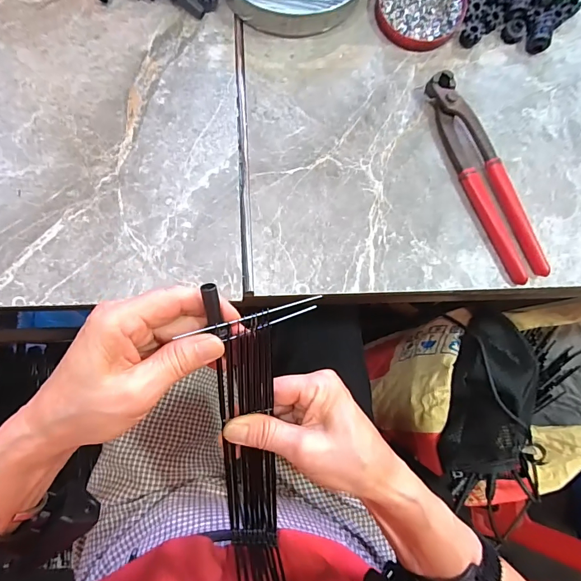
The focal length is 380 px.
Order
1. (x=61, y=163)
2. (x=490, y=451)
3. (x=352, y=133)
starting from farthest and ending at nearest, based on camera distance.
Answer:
(x=490, y=451)
(x=352, y=133)
(x=61, y=163)

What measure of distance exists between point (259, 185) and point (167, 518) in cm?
34.8

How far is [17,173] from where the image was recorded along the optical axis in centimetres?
32.1

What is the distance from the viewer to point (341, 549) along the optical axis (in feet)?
1.13

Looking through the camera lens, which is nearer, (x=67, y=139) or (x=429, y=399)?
(x=67, y=139)

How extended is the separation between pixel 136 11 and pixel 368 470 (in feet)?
1.46

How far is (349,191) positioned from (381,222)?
1.60 inches

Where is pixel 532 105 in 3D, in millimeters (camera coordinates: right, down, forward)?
(222, -170, 412)

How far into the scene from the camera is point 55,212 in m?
0.32

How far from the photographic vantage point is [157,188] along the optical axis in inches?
13.38

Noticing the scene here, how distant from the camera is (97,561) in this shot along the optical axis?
1.175 ft

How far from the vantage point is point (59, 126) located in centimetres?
33.7

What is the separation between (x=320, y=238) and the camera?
354 mm

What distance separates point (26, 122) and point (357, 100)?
30.4 cm

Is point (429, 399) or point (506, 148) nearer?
point (506, 148)

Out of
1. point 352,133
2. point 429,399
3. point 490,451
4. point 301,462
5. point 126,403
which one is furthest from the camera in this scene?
point 429,399

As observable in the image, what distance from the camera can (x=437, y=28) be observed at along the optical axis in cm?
40.5

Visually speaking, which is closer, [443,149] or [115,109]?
[115,109]

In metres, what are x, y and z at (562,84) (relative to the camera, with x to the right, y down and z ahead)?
(0.252, -0.191, 0.421)

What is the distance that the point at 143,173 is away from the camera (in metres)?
0.34

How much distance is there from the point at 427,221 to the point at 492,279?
7.6 centimetres

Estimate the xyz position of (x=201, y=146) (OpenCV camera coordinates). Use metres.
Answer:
(-0.085, -0.128, 0.355)

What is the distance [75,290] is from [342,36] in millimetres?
345
